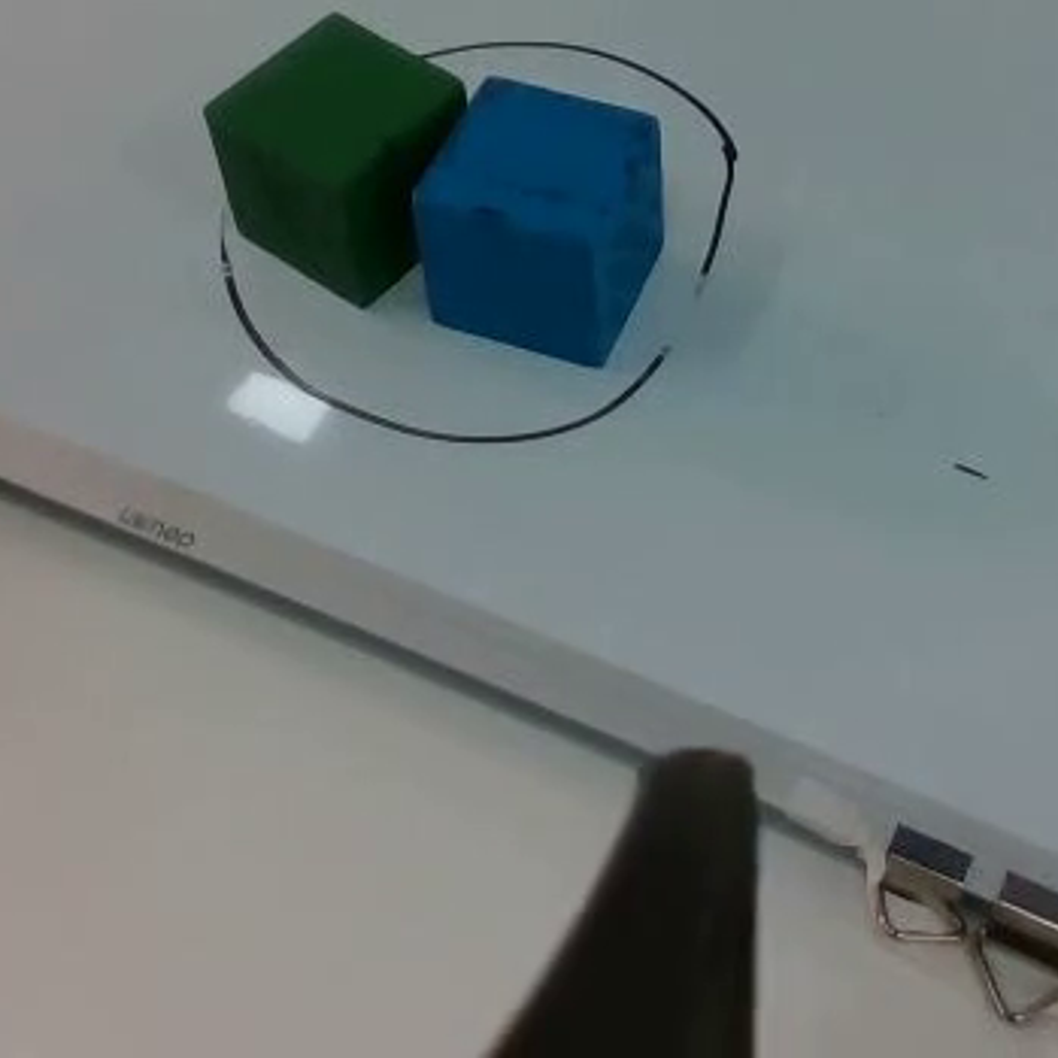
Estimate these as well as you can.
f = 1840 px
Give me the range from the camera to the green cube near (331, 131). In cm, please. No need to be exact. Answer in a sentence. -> From the viewpoint of this photo, the green cube near (331, 131) is 48 cm away.
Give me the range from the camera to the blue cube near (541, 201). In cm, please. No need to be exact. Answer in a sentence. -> From the viewpoint of this photo, the blue cube near (541, 201) is 46 cm away.
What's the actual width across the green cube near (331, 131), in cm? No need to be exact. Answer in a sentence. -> Side to side, the width of the green cube near (331, 131) is about 6 cm.
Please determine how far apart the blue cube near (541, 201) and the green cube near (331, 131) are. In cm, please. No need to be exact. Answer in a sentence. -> The estimated distance from the green cube near (331, 131) to the blue cube near (541, 201) is 6 cm.
